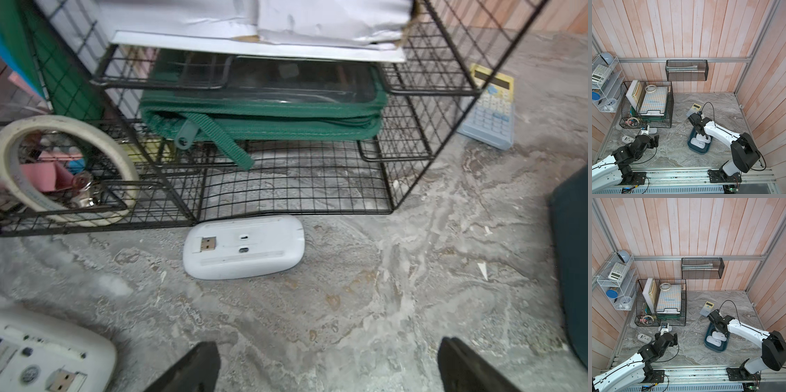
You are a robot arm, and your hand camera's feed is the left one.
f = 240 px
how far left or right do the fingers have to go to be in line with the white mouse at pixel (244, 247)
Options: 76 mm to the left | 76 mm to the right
76 mm to the left
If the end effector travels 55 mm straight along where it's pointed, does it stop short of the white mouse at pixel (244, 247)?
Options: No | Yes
Yes
